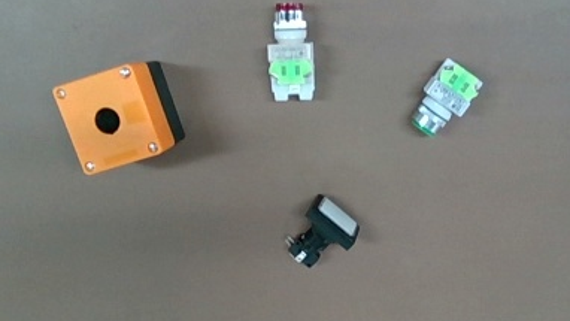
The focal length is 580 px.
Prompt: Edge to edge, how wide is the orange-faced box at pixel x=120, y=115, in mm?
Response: approx. 89 mm

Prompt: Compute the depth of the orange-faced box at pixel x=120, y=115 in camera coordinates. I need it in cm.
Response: approx. 47 cm

